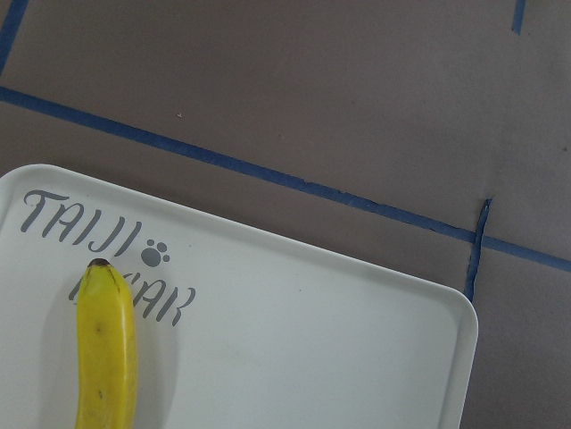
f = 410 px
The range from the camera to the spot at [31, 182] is two hundred eighty-two millimetres.
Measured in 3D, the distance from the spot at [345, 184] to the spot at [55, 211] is two hundred seventeen millimetres.
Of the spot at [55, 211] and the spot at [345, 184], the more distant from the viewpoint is the spot at [345, 184].
